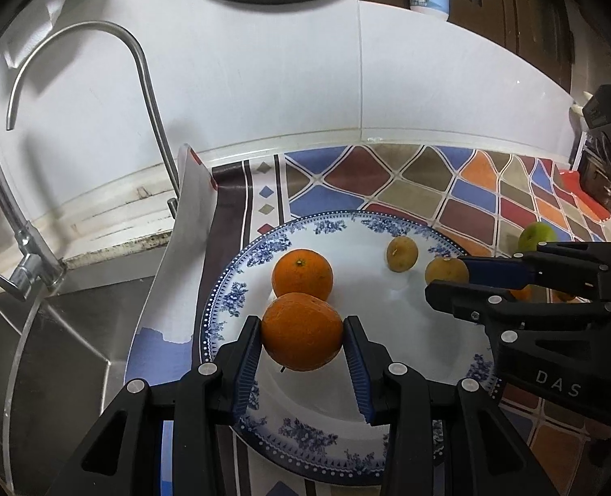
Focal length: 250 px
| further back: the round orange citrus fruit at pixel (301, 331) or pixel (307, 229) | pixel (307, 229) |
| farthest of pixel (226, 454) and pixel (489, 174) | pixel (489, 174) |
| d(the round orange citrus fruit at pixel (301, 331), pixel (157, 321)) | 12.8 centimetres |
| estimated 3D distance, pixel (469, 237) to pixel (307, 229) | 17.0 centimetres |
| pixel (157, 321) compared to pixel (409, 202), nearer | pixel (157, 321) |
| pixel (409, 202) ↔ pixel (329, 179) distance | 10.4 centimetres |
